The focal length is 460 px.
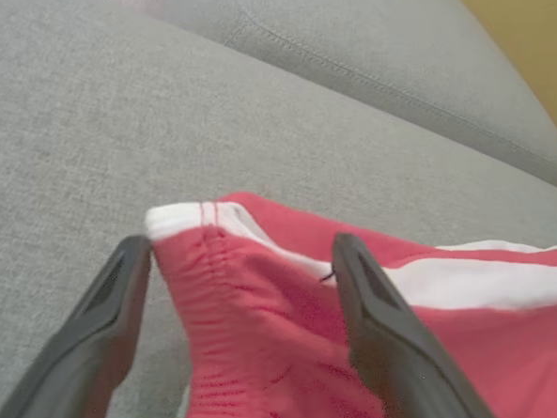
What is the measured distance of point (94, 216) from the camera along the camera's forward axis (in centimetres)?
15.3

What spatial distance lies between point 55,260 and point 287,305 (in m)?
0.076

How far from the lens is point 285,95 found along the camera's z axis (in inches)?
11.20

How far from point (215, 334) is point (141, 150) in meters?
0.103

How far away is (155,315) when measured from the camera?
0.140 m

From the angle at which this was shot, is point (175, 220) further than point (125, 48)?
No

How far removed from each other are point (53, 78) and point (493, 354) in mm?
213

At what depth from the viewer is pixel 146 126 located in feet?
0.645

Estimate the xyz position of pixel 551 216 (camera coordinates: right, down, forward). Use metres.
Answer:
(0.205, 0.006, 0.359)

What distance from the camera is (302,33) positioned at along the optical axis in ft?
1.562

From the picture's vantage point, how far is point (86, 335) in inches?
2.91

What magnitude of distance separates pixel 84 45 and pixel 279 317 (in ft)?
0.590

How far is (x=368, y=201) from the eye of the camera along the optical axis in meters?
0.239

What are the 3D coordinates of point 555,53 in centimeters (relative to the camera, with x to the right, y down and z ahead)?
(46.3, -26.2, 79.8)

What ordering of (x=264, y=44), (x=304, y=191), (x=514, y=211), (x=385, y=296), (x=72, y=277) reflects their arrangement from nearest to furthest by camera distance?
(x=385, y=296)
(x=72, y=277)
(x=304, y=191)
(x=514, y=211)
(x=264, y=44)

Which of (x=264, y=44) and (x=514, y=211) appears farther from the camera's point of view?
(x=264, y=44)

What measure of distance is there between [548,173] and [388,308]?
63.7 centimetres

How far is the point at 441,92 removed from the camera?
1.798 ft

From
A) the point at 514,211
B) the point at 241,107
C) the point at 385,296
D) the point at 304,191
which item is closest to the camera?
the point at 385,296

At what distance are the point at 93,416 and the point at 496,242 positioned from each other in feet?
0.778

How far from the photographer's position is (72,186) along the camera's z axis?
6.16 inches

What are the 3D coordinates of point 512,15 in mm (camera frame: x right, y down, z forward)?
(449, -373, 914)
